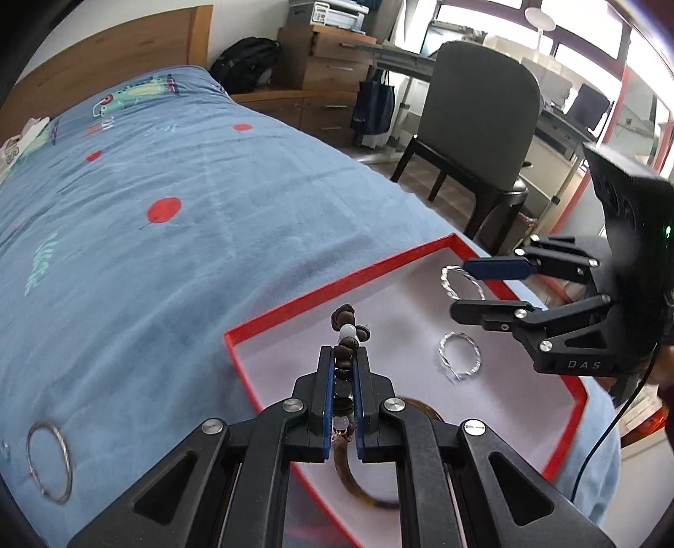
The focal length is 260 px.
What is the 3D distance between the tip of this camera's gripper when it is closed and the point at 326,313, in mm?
62

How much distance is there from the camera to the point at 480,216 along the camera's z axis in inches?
30.13

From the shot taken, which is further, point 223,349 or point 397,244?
point 397,244

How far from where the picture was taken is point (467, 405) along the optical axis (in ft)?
0.531

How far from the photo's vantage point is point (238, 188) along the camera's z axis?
0.274 m

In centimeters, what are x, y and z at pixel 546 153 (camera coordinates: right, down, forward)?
(103.4, -68.2, 88.0)

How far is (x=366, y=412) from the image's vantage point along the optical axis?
0.075 meters

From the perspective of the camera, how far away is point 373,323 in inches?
7.57

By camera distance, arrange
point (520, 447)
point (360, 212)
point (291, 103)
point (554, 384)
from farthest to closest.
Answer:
point (291, 103)
point (360, 212)
point (554, 384)
point (520, 447)

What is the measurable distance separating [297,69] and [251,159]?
126.5cm

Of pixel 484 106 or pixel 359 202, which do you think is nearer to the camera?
pixel 359 202

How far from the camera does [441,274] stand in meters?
0.236

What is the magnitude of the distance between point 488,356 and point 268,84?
1.704m

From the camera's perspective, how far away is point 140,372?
5.16 inches

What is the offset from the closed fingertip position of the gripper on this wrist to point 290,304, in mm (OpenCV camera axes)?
(-34, -24, 40)

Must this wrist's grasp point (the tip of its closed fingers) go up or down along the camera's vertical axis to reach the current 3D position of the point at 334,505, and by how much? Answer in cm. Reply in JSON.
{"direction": "down", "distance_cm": 9.0}

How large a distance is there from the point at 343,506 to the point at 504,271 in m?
0.192

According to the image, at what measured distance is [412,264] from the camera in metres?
0.235

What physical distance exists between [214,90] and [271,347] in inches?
44.26

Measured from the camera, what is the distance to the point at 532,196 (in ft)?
3.329

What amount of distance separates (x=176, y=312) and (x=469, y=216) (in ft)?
5.026

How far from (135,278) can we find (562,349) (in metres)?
0.305

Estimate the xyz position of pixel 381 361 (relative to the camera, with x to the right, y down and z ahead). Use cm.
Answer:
(2.7, 5.2, 17.5)

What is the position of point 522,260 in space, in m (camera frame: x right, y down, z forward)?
(0.131, -0.020, 0.156)

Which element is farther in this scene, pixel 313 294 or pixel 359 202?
pixel 359 202

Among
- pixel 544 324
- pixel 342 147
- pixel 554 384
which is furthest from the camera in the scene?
pixel 342 147

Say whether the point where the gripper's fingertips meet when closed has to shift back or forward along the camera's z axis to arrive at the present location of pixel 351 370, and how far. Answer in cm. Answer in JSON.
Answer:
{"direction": "back", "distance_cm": 2.1}
